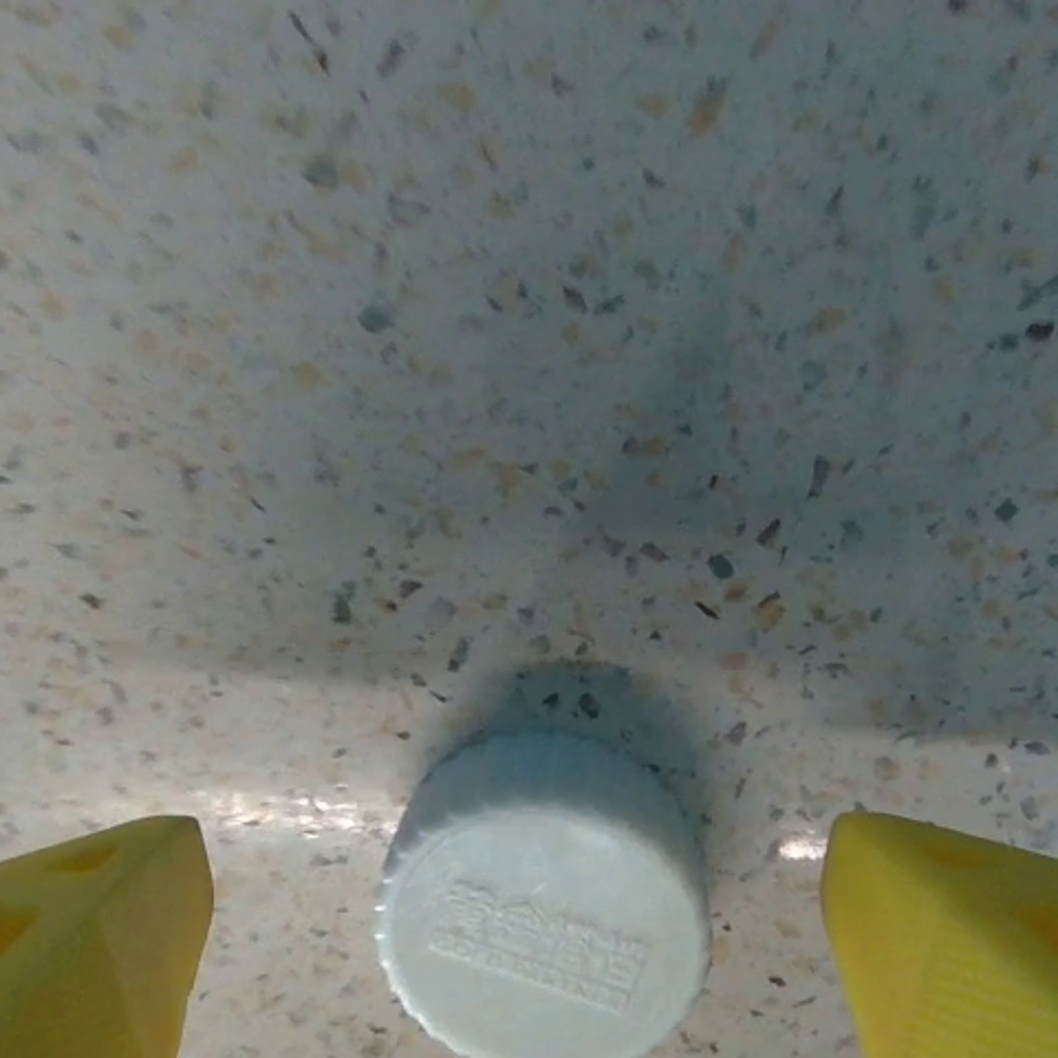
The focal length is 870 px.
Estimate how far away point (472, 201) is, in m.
0.098
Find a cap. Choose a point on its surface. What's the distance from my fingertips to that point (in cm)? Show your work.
Where the fingertips would meet: at (514, 858), depth ≈ 9.3 cm
Cap: at (545, 915), depth ≈ 10.2 cm
Ahead = object depth − fingertip depth = 10.2 − 9.3 = 0.9 cm
Right of the fingertips ≈ 0.4 cm
Down from the fingertips ≈ 1.0 cm
Straight-line distance = √(ahead² + right² + down²) = √(0.9² + 0.4² + 1.0²) = 1.4 cm
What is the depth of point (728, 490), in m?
0.102
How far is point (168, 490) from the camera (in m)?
0.110
